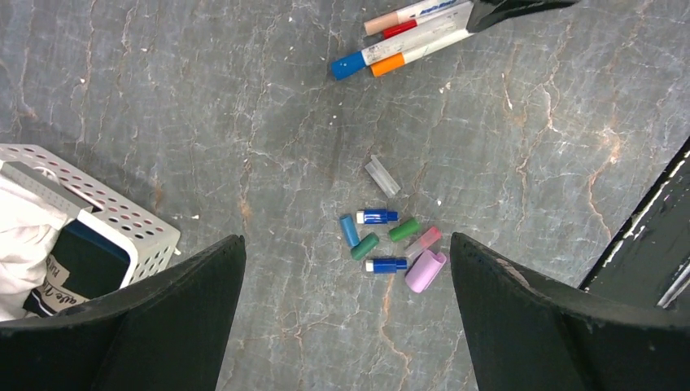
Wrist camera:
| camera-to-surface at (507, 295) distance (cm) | 9.4 |
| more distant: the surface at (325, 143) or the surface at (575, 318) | surface at (325, 143) |
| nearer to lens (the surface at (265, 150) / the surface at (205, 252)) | surface at (205, 252) |
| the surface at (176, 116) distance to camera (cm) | 36.3 |
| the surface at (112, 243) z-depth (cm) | 31.6 |
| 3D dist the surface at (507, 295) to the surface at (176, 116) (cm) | 36.5 |
